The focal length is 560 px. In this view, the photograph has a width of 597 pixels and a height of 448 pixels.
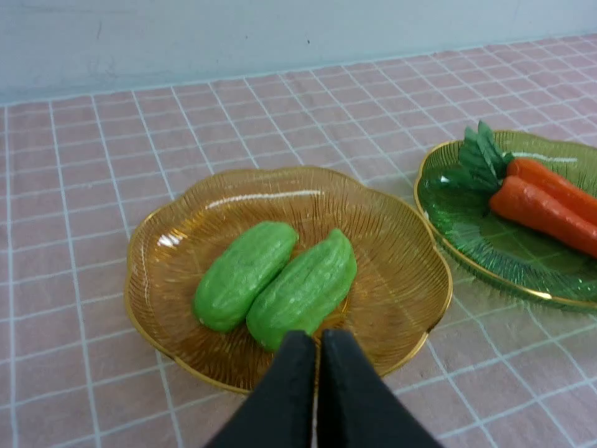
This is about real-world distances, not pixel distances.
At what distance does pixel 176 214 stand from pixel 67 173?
169mm

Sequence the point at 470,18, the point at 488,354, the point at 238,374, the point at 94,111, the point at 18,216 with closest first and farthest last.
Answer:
the point at 238,374 → the point at 488,354 → the point at 18,216 → the point at 94,111 → the point at 470,18

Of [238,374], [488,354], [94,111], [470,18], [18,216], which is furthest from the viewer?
[470,18]

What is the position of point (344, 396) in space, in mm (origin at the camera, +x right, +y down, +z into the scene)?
(7, 27, 87)

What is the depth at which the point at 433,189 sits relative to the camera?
0.557 meters

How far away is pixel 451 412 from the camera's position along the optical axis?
0.399m

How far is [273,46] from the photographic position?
0.735 m

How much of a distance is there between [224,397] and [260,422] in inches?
13.19

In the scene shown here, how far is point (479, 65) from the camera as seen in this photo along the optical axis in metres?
0.859

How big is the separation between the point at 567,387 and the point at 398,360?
140 mm

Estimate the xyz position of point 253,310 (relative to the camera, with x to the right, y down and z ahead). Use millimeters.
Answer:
(-33, 62, 405)

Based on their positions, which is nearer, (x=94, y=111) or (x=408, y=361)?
(x=408, y=361)

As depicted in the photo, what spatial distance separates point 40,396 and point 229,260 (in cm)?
16.0

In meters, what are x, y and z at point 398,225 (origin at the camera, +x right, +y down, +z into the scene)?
(0.088, 0.001, 0.490)

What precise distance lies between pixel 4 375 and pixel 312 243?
262mm

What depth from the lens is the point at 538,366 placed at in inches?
17.16

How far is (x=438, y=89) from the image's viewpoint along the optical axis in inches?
30.92

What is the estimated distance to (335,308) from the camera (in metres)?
0.453

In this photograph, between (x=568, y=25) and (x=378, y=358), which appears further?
(x=568, y=25)

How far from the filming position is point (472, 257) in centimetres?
51.8

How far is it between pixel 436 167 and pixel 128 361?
34.6 cm

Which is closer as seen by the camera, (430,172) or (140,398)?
(140,398)

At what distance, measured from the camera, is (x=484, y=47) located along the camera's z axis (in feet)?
2.968
